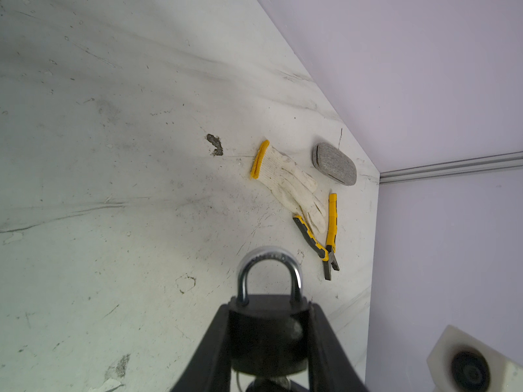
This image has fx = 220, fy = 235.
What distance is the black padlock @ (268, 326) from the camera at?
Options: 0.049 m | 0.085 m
0.085 m
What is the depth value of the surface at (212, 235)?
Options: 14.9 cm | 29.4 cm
29.4 cm
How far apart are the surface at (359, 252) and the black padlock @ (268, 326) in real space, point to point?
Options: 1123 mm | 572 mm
572 mm
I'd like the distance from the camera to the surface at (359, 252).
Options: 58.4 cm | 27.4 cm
58.4 cm
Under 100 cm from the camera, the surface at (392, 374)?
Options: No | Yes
Yes
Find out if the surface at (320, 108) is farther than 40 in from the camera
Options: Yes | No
No
